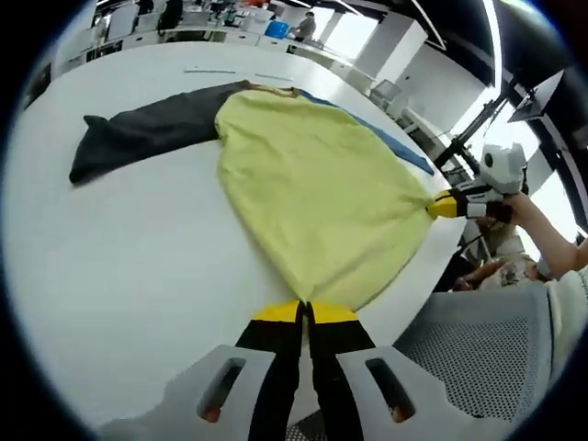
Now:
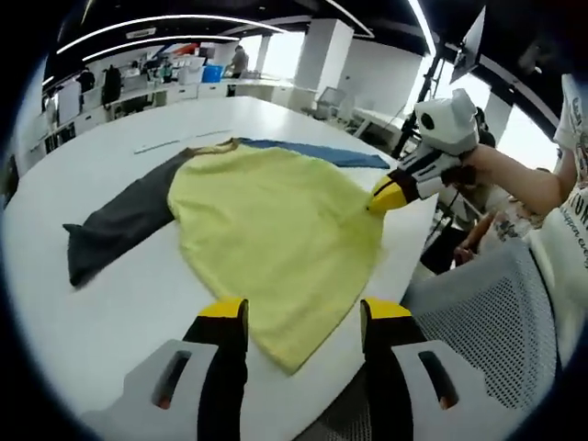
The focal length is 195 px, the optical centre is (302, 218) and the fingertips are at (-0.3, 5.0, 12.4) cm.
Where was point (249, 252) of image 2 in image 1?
[297, 196]
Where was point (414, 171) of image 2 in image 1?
[468, 194]
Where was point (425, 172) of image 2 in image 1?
[476, 197]
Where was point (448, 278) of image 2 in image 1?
[468, 298]
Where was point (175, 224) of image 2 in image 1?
[218, 144]
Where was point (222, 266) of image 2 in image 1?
[266, 202]
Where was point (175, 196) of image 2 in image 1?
[225, 117]
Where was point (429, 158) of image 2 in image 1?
[481, 188]
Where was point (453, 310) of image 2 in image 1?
[464, 328]
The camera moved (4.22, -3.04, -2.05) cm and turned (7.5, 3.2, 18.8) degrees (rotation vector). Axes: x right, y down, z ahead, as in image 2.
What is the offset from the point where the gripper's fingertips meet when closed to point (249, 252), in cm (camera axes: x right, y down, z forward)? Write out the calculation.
In image 1: (297, 196)
Lens distortion: small
With the camera's turn undone = (297, 196) rotated by (-7.5, -3.2, -18.8) degrees = (284, 226)
Shift in x = 284 - 249 = 35 px
Pixels from centre = 284 - 302 = -18 px
Depth = (focal length * move right - pixels from centre * move ahead) / shift = (195 * 4.22 - (-18) * (-2.05)) / 35 = (822.9 - 36.9) / 35 = 786 / 35 = 22.5 cm
Right of the camera ~ -6.3 cm
Down from the camera ~ 4.0 cm
Offset = (right, down, depth) - fingertips = (-6.3, 4.0, 22.5) - (-0.3, 5.0, 12.4) = (-6.0, -1.0, 10.1) cm
Would the fingertips close on that exact spot? no
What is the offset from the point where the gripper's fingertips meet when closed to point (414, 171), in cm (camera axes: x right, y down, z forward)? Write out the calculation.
In image 1: (468, 194)
Lens distortion: too large to triangulate
Depth ~ 22.2 cm
Right of the camera ~ 14.9 cm
Down from the camera ~ -6.3 cm
Offset = (right, down, depth) - fingertips = (14.9, -6.3, 22.2) - (-0.3, 5.0, 12.4) = (15.2, -11.3, 9.8) cm
Would the fingertips close on that exact spot? no
